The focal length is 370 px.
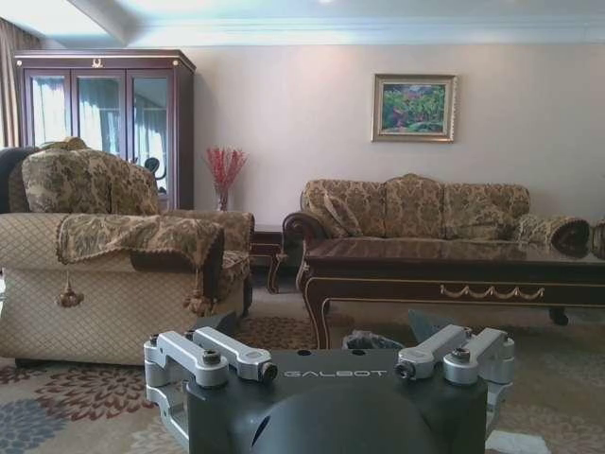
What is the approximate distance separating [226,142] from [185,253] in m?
2.628

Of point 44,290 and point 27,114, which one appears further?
point 27,114

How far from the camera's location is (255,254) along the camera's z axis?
2920 mm

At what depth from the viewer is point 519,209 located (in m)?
3.314

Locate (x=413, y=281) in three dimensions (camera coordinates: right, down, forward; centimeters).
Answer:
(49.1, 22.2, 167.1)

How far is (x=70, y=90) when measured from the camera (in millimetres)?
3399

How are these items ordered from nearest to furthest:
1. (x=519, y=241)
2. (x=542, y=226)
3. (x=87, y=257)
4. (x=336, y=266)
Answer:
(x=87, y=257)
(x=336, y=266)
(x=542, y=226)
(x=519, y=241)

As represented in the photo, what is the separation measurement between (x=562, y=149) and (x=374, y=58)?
6.636ft

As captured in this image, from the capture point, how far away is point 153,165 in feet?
11.295

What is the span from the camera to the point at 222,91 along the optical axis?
3.729 metres

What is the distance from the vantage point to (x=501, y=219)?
317.0 centimetres

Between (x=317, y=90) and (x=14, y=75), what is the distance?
2.834 m

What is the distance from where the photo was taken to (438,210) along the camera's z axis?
11.130ft

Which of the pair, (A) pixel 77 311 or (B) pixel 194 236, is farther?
(A) pixel 77 311

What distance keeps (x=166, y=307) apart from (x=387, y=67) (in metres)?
3.161

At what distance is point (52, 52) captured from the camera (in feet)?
10.979

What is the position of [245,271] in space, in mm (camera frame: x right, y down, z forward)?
(-324, 221, 2064)

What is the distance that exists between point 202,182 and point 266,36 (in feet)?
5.160

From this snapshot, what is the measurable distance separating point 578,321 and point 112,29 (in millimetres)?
4546

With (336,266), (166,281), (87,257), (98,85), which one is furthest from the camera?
(98,85)

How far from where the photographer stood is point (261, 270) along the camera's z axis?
3.761 m

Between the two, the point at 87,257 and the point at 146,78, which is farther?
the point at 146,78

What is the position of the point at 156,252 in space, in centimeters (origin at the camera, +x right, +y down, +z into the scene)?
(-53.5, 7.3, 135.0)
